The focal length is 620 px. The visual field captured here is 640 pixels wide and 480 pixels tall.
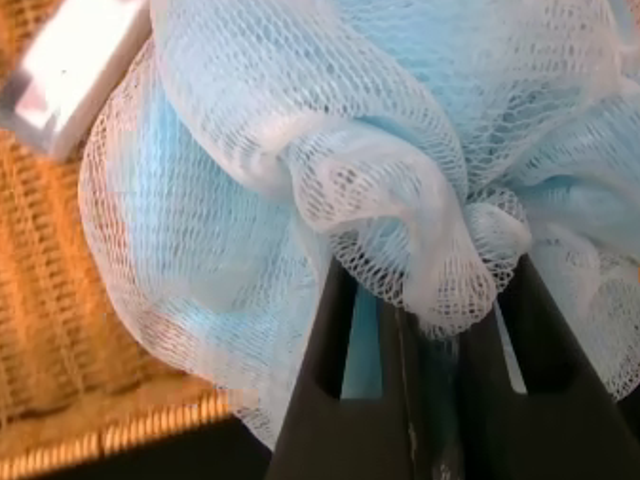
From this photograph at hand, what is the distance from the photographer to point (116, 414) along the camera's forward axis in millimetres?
233

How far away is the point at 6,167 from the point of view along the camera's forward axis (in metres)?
0.279

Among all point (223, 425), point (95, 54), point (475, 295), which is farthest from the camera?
point (223, 425)

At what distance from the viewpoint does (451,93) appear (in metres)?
0.099

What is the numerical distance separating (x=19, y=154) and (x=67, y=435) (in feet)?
0.415

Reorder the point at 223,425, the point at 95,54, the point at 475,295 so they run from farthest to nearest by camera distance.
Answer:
the point at 223,425, the point at 95,54, the point at 475,295

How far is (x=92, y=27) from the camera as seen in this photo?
0.257 m

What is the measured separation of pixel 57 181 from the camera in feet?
0.909

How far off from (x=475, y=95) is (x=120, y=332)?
0.221 m

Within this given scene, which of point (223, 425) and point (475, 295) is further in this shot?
point (223, 425)

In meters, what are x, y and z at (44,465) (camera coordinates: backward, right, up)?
(-0.216, -0.093, -0.077)

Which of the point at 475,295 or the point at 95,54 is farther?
the point at 95,54

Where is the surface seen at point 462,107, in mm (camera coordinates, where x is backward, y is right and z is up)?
(-99, 24, 22)

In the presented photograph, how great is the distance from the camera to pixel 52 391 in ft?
0.919

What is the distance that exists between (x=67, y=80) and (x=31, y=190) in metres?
0.053

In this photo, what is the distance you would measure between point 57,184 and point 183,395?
0.373 ft

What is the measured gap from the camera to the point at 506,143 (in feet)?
0.339

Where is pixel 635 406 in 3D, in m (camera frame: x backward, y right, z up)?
(-0.264, 0.141, -0.075)

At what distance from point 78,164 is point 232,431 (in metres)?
0.136

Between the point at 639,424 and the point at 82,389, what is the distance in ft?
0.810

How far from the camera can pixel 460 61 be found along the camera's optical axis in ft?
0.322

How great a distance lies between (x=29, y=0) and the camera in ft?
0.907
